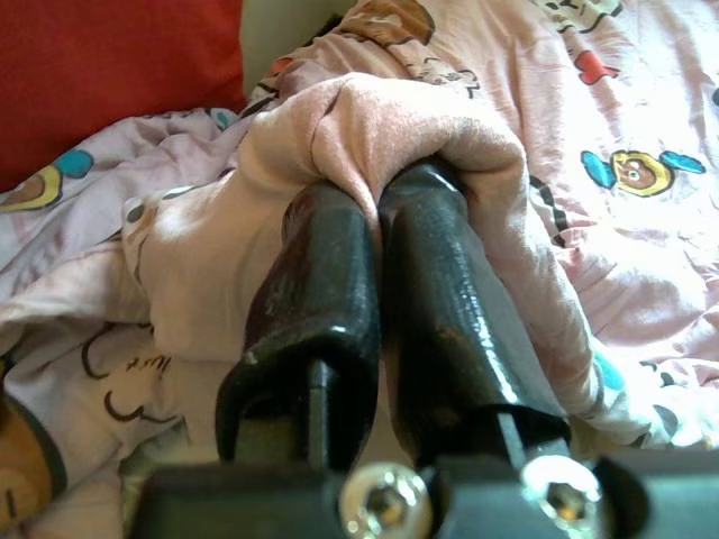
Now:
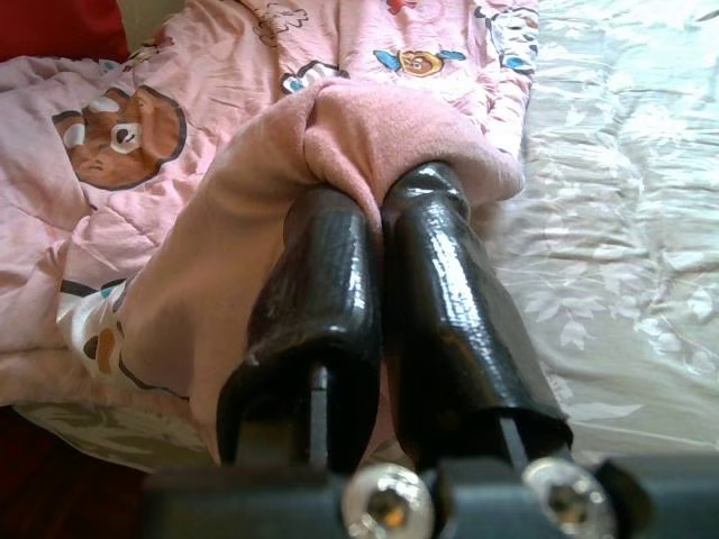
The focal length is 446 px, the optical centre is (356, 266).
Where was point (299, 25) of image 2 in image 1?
[469, 96]
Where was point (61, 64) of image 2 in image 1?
[171, 124]
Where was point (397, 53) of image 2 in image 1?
[610, 157]
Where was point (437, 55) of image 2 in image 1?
[661, 159]
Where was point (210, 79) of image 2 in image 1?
hidden
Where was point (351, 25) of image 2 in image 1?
[542, 104]
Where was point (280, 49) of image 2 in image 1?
hidden
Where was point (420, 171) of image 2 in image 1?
moved
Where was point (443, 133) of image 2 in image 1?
moved
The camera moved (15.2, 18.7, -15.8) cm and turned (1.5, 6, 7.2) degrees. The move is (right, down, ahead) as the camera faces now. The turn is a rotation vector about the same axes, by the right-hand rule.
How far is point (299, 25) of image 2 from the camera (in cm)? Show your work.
Same point in image 1: (469, 96)
Lens distortion: small
Without the rotation = (469, 96) rotated by (-1.5, -6, -7.2) degrees = (399, 103)
Disparity in x = 399 - 299 = 100 px
Pixels from centre = 399 - 356 = 43 px
Depth = (focal length * move right - pixels from centre * move ahead) / disparity = (446 * 15.2 - 43 * (-15.8)) / 100 = (6779.2 - (-679.4)) / 100 = 7458.6 / 100 = 74.6 cm
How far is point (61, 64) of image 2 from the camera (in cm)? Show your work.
Same point in image 1: (171, 124)
Lens distortion: small
Without the rotation = (171, 124) rotated by (-1.5, -6, -7.2) degrees = (99, 158)
Disparity in y = 158 - 64 = 94 px
Pixels from centre = 158 - 266 = -108 px
Depth = (focal length * move down - pixels from centre * move ahead) / disparity = (446 * 18.7 - (-108) * (-15.8)) / 94 = (8340.2 - 1706.4) / 94 = 6633.8 / 94 = 70.6 cm
